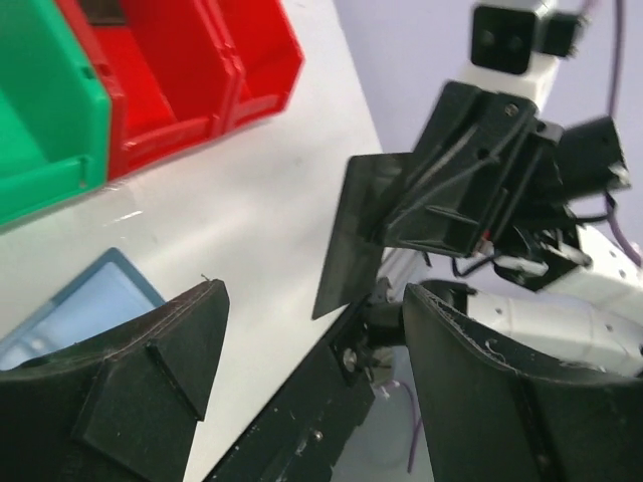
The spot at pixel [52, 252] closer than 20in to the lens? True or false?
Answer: true
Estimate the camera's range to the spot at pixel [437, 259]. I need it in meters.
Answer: I'd say 0.827m.
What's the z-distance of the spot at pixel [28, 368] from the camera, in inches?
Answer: 2.6in from the camera.
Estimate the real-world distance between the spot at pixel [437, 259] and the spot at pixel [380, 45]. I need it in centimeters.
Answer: Somewhere around 43.0cm.
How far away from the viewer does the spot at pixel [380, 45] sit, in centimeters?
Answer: Around 69.6cm.
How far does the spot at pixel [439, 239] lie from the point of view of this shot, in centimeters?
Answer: 24.8cm, roughly.
